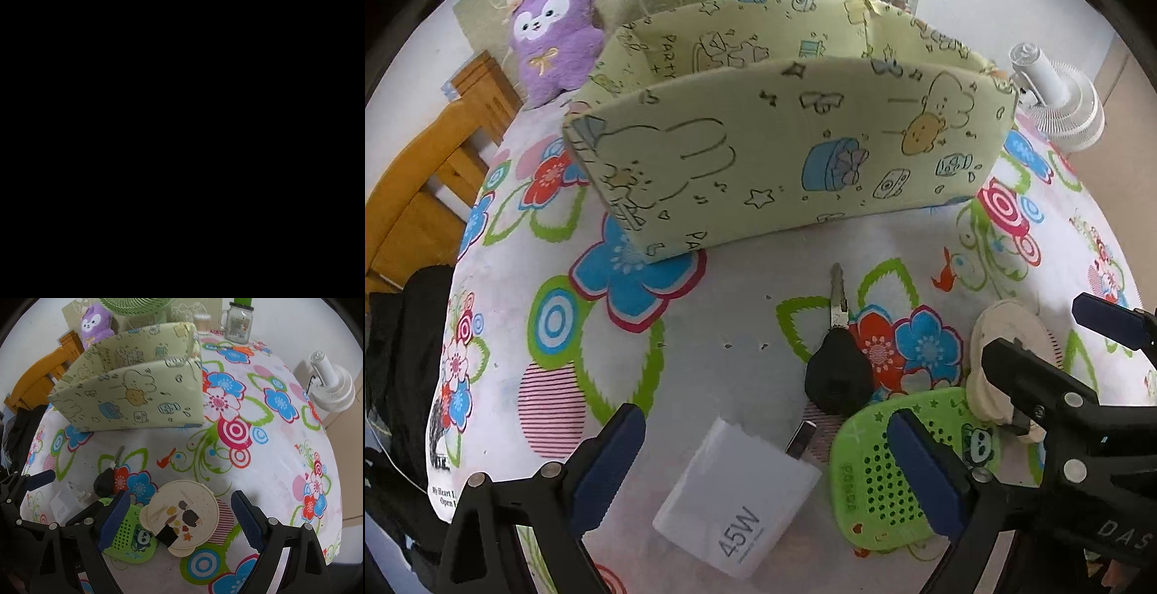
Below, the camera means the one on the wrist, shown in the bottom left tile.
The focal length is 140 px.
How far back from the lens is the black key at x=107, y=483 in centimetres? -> approximately 15.7 centimeters
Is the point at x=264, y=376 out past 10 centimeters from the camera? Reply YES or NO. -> YES
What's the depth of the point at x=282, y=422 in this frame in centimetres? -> approximately 18.0 centimeters
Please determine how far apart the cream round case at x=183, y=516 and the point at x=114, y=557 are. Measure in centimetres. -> approximately 10.6 centimeters
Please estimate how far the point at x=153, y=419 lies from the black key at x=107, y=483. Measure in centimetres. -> approximately 9.8 centimeters
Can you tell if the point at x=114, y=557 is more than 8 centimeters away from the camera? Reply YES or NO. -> YES
